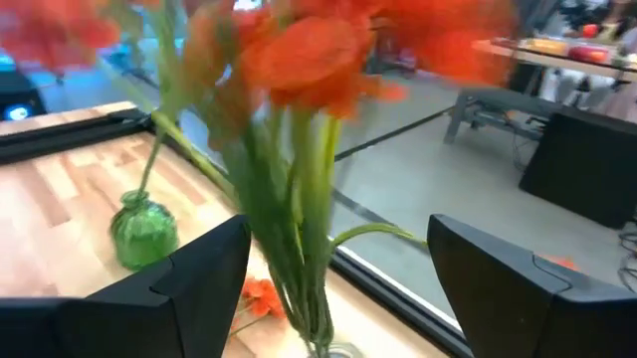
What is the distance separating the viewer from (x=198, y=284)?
0.067 metres

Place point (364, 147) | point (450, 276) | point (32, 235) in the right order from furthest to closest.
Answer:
point (364, 147)
point (32, 235)
point (450, 276)

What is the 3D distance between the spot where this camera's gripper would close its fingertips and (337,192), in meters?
1.938

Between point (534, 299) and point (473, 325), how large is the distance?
0.025 metres

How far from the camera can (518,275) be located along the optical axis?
66 millimetres

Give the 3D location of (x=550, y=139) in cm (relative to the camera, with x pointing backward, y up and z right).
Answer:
(-205.9, 22.8, 152.3)

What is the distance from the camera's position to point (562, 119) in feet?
6.483

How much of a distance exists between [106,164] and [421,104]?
11.869 feet

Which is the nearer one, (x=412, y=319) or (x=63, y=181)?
(x=412, y=319)

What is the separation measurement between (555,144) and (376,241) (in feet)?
4.531

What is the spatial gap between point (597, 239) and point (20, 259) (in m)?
2.584

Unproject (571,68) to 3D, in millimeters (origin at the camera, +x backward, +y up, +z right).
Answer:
(-2064, 695, 1665)

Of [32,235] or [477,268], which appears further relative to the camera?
[32,235]

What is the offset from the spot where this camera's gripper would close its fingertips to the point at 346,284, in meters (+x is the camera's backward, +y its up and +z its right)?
(-0.250, -0.105, 0.024)

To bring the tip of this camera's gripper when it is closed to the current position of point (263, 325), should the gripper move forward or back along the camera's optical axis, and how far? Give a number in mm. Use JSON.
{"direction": "forward", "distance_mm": 200}

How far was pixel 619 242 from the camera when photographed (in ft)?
6.305

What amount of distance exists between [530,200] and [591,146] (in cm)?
48.4

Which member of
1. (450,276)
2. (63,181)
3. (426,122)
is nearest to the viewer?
(450,276)

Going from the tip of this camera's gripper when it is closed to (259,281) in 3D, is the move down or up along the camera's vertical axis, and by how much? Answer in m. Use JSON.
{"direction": "down", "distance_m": 0.092}

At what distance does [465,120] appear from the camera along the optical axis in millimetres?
2881

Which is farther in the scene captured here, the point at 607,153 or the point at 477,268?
the point at 607,153

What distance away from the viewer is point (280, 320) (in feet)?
1.033

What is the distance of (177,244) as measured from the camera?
384mm

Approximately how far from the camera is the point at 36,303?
0.034m

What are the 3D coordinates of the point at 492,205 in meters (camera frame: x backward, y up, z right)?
(-2.116, -0.203, 1.168)

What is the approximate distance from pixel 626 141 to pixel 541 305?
8.151 feet

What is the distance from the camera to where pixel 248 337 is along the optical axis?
298 millimetres
